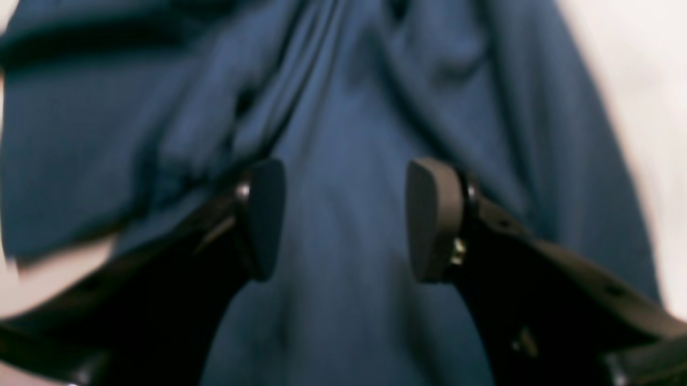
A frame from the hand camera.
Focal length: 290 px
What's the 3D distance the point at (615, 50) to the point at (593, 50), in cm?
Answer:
Roughly 1.7 cm
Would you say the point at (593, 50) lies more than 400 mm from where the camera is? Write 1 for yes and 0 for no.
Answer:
0
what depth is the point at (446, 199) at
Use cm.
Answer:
Roughly 8.1 cm
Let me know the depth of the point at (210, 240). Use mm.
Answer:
Roughly 75 mm
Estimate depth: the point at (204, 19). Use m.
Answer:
Roughly 0.189 m
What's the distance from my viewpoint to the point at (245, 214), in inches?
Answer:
Roughly 3.3 in
